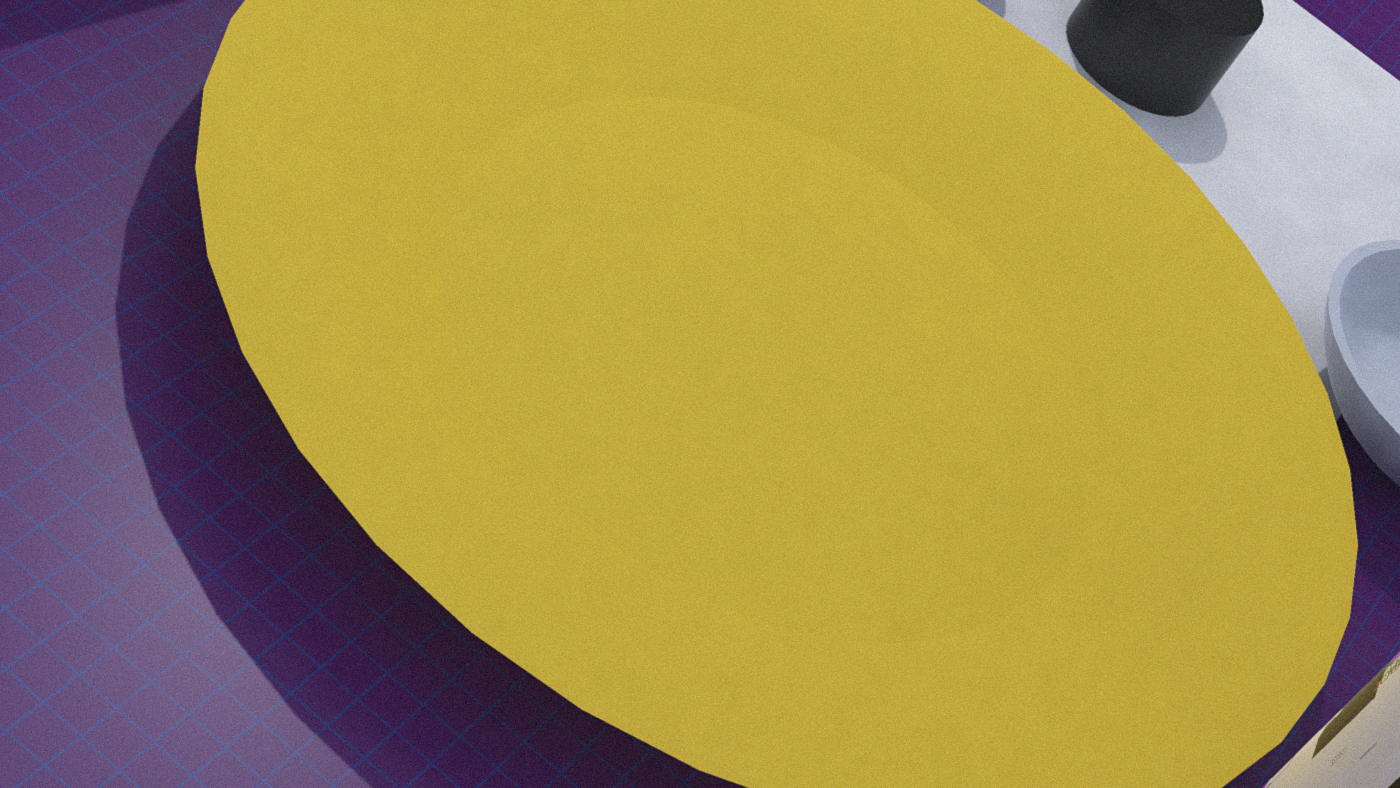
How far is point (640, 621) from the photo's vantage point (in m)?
0.48

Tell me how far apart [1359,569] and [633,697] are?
0.21 m

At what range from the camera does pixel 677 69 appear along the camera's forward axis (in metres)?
0.59

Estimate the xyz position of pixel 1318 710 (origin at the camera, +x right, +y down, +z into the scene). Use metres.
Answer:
(0.130, 0.067, 0.552)

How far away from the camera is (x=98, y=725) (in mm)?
428

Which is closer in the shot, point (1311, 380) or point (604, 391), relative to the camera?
point (604, 391)

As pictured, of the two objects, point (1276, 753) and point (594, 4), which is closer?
point (1276, 753)

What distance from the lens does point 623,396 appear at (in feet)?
1.71

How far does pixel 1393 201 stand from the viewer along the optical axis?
69.6cm

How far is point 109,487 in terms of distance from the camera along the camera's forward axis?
46.1 centimetres

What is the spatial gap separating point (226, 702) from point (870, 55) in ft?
0.82

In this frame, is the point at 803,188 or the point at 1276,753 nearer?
the point at 1276,753

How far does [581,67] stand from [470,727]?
17.9cm

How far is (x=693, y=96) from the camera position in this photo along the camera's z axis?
0.59 meters

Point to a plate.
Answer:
[789, 380]

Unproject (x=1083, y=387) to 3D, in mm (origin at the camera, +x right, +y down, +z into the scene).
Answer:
(85, -1, 582)

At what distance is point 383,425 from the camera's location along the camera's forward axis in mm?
476

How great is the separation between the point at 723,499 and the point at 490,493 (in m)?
0.05
